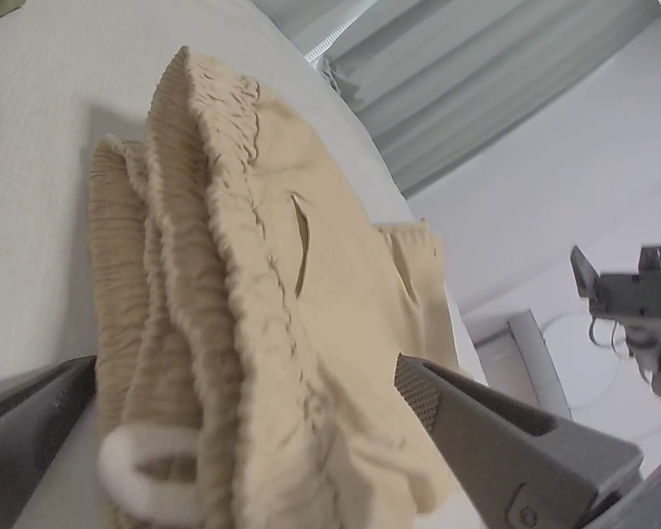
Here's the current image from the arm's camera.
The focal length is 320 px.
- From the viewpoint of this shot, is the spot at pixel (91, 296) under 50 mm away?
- No
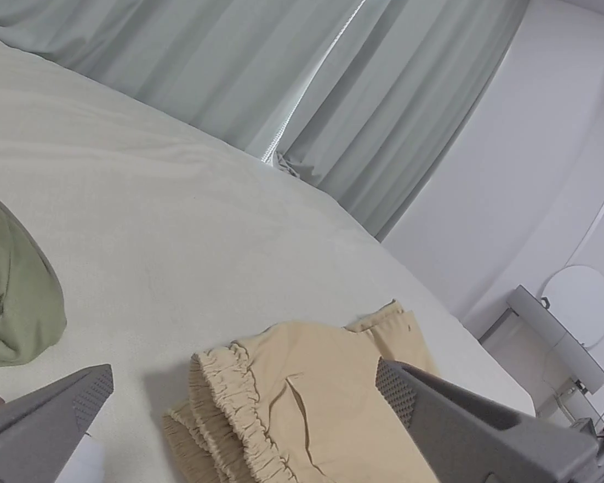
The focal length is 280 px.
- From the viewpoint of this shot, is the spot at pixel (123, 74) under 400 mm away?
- No
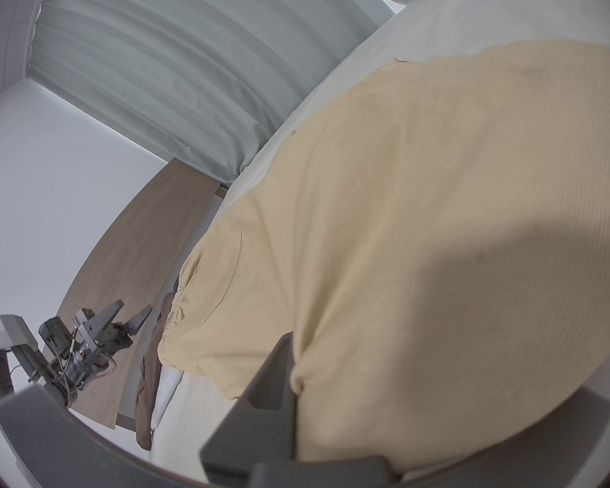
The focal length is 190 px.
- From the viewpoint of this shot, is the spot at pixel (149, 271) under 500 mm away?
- No
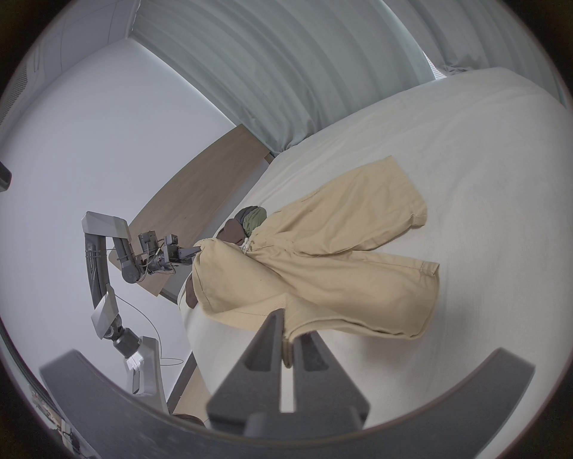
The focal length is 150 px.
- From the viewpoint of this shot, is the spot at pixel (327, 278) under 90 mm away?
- No
